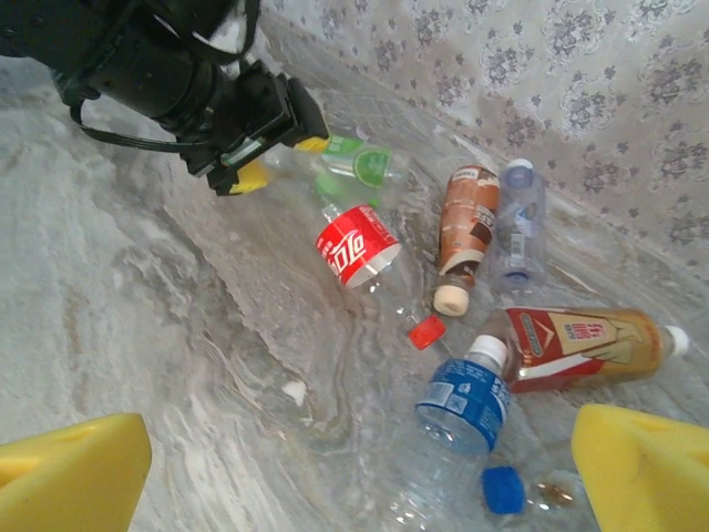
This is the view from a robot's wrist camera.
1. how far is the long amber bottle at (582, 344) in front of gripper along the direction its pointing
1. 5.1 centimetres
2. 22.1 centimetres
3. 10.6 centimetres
2
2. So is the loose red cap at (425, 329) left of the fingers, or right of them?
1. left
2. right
2
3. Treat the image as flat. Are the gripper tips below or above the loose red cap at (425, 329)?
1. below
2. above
1
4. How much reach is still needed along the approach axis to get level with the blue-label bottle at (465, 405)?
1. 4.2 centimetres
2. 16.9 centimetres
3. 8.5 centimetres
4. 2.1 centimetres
2
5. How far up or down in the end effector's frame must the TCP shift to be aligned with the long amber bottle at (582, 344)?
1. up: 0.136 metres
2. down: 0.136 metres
2
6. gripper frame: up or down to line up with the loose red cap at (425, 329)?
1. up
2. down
2
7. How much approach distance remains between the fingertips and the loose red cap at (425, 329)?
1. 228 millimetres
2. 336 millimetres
1
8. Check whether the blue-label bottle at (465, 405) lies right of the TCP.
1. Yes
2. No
1
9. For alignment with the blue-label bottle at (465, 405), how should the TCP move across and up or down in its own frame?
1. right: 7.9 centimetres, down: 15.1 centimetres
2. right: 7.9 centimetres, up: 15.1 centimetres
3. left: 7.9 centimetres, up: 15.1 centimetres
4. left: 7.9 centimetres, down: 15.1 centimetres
1
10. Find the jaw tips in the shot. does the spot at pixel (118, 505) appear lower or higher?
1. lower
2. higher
1
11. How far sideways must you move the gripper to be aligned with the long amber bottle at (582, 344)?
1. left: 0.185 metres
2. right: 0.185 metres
2
